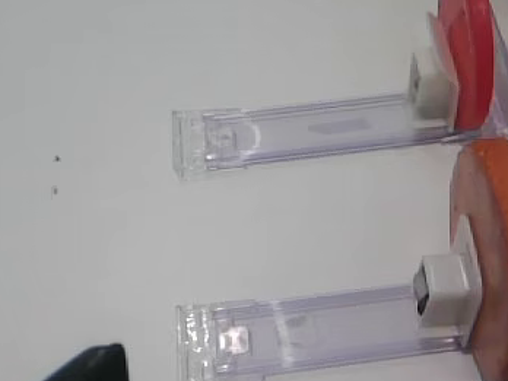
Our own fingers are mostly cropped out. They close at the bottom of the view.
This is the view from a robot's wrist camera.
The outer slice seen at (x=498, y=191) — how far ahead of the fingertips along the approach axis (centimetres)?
about 13.0 centimetres

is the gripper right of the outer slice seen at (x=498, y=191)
no

